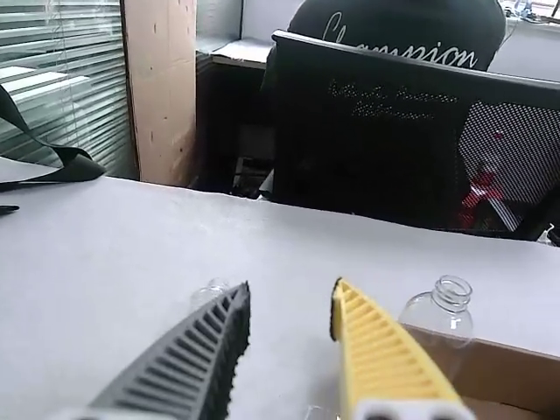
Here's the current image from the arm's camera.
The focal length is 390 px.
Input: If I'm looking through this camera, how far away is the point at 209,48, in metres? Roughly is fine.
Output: ~1.50 metres
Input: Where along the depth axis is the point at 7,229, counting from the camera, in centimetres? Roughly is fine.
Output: ~39 centimetres
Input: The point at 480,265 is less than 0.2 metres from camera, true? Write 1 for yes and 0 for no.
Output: 0
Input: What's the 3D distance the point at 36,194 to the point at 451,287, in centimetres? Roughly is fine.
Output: ~44 centimetres
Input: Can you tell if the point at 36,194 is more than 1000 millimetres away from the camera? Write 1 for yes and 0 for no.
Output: 0
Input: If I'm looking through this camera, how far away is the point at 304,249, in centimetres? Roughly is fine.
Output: ~42 centimetres
